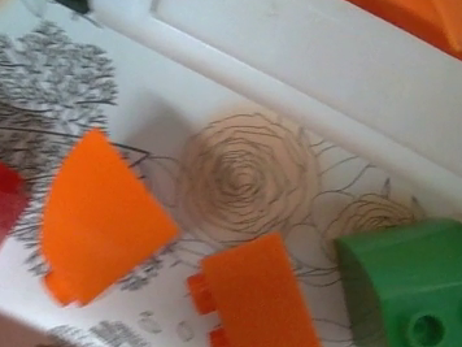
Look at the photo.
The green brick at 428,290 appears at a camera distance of 0.12 m.
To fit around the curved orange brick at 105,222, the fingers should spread 0.03 m.
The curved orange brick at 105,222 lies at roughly 0.12 m from the camera.
